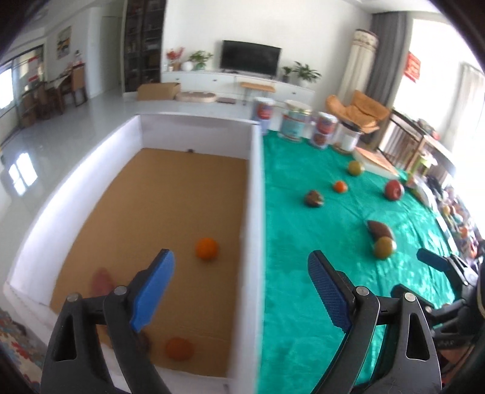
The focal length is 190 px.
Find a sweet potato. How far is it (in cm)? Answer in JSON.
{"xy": [102, 280], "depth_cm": 19.1}
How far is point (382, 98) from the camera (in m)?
1.73
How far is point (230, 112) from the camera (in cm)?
214.1
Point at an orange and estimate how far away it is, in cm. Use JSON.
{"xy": [207, 248], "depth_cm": 24.8}
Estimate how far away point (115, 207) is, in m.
0.29
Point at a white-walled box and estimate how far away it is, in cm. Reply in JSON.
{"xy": [254, 212], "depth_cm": 21.2}
